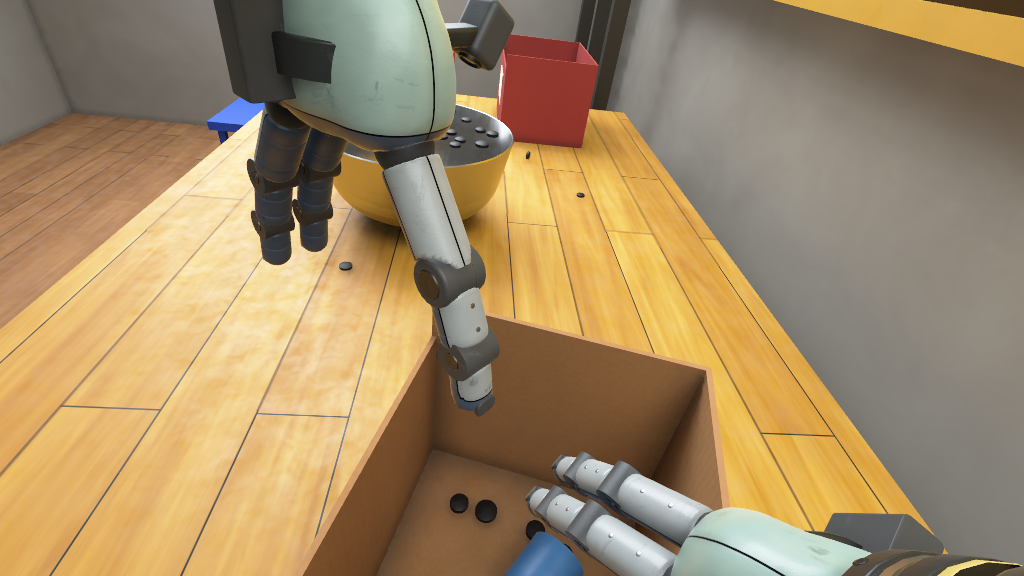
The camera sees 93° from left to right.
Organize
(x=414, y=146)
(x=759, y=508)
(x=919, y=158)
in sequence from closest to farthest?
(x=414, y=146)
(x=759, y=508)
(x=919, y=158)

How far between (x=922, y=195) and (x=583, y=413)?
870 mm

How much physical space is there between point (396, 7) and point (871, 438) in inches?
49.05

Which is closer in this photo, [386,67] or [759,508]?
[386,67]

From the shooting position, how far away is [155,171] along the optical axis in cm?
275.7

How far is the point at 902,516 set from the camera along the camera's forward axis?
6.00 inches

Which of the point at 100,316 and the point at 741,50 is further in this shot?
the point at 741,50

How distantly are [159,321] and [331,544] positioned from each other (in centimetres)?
65.0

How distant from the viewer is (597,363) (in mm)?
522

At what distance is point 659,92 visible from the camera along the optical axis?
2.31 m

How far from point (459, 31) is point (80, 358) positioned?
0.86 metres

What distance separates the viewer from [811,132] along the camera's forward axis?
4.142 feet

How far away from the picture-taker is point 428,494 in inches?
24.79

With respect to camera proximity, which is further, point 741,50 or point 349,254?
point 741,50

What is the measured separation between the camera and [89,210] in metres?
2.37

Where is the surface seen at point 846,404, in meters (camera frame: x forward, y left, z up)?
(1.090, -0.752, -0.262)

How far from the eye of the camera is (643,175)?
5.296ft

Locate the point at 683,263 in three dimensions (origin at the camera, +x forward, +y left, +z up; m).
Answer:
(1.187, -0.420, 0.060)

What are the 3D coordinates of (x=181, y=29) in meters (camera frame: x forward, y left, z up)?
(3.002, 2.046, 1.600)

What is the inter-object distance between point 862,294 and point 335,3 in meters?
1.24

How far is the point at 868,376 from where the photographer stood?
1.04 meters

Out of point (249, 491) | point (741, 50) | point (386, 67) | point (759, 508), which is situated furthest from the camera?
point (741, 50)

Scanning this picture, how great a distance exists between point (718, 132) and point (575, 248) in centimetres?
92.7
